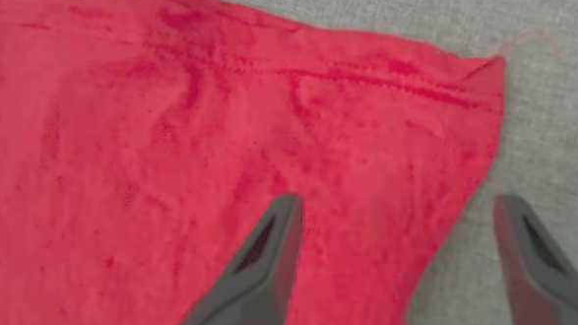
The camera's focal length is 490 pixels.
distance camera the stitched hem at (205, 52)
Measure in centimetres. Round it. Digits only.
18
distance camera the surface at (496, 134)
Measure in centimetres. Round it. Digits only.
14
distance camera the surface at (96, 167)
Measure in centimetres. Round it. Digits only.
18
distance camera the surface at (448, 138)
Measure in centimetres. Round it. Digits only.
15
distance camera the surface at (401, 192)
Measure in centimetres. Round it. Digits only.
15
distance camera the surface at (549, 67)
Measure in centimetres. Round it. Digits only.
15
